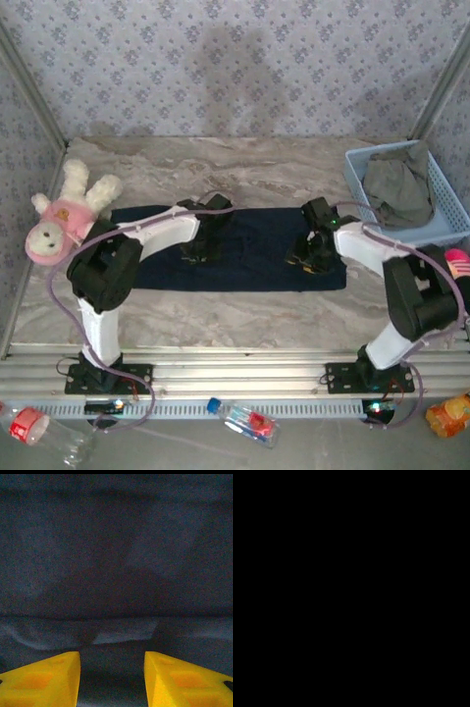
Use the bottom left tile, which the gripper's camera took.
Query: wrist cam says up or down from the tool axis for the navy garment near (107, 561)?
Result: up
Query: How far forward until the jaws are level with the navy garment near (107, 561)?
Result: 1.7 centimeters
